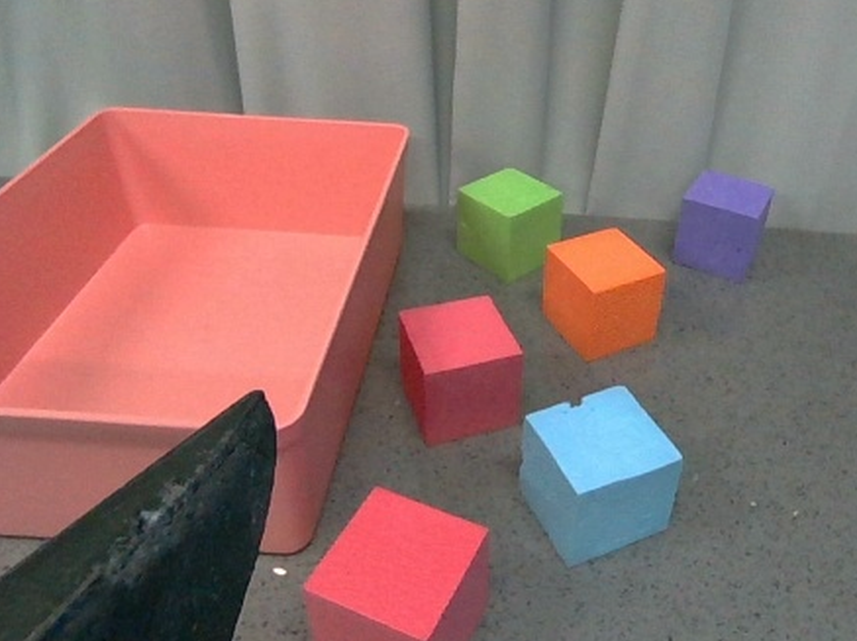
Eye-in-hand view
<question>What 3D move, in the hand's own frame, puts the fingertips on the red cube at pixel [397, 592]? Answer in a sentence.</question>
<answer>You'd move 6.3 cm to the left, 20.7 cm down and 13.6 cm forward.</answer>
